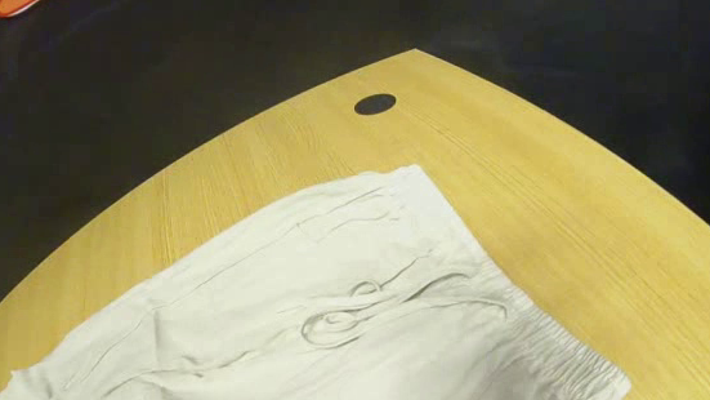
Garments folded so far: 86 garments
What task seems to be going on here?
It looks like a garment laid out flat is being handled, perhaps to be folded.
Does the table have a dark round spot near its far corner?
Yes, there is a dark round spot near the far corner.
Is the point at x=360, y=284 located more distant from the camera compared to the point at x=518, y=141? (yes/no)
No
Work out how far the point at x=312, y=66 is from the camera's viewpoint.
I'd estimate 565 millimeters.
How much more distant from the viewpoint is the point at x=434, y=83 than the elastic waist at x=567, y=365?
It's 333 millimeters farther away.
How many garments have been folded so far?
86 garments have been folded so far.
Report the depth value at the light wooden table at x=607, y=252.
Estimated at 272 millimeters.
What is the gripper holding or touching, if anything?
No gripper is visible, and nothing is seen being held or touched.
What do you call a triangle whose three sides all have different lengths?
A scalene triangle
